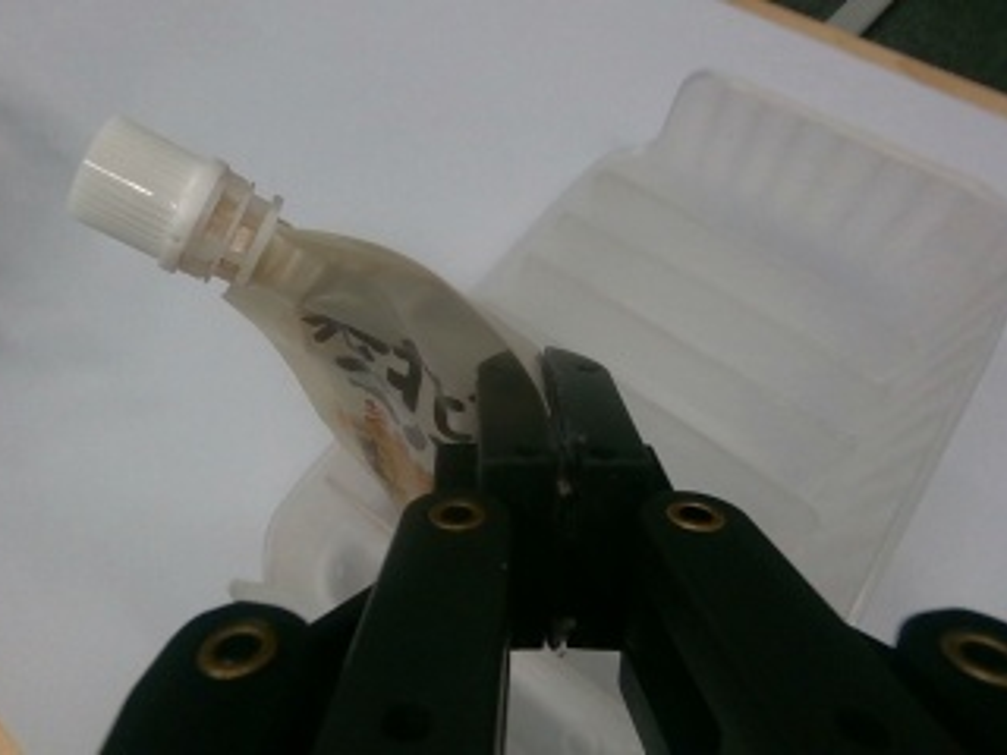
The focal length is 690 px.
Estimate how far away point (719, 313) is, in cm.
24.2
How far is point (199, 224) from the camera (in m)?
0.107
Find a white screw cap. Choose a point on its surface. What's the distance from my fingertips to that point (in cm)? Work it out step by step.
Where the fingertips would meet: at (521, 416), depth ≈ 11.2 cm
White screw cap: at (146, 184), depth ≈ 10.3 cm
Forward = object depth − fingertip depth = 10.3 − 11.2 = -0.9 cm
Right of the fingertips ≈ -5.8 cm
Down from the fingertips ≈ -3.6 cm
Total distance = √(forward² + right² + down²) = √((-0.9)² + (-5.8)² + (-3.6)²) = 6.9 cm
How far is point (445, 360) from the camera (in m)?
0.119
